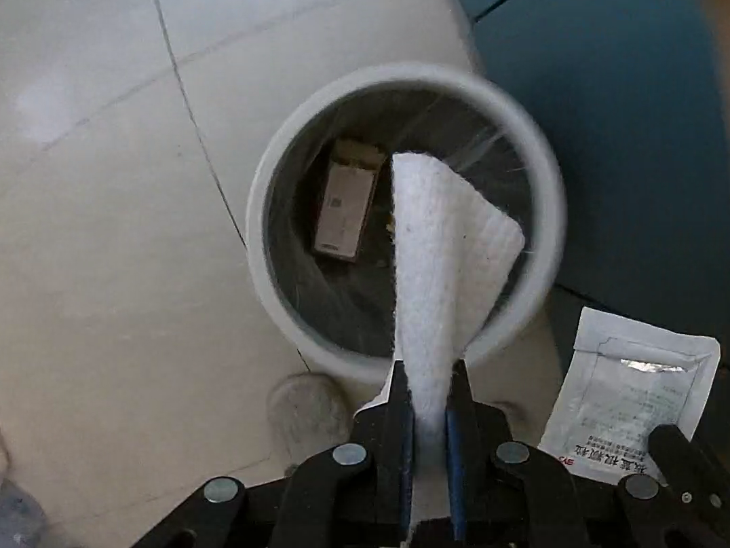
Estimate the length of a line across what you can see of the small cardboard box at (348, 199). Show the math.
Physical size: about 5.2 cm
Endpoints: (323, 192), (369, 206)
Size in the image = sqrt((369 - 323)^2 + (206 - 192)^2) = 48 px
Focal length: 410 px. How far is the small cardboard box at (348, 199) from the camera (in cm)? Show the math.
Distance from the camera = focal length * physical size / size in the image = 410 * 5.2 / 48 = 44.4 cm
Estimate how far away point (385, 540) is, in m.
0.061
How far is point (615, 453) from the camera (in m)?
0.125
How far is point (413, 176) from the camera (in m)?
0.126
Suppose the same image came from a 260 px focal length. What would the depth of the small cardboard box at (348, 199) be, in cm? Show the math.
Distance from the camera = focal length * physical size / size in the image = 260 * 5.2 / 48 = 28.2 cm
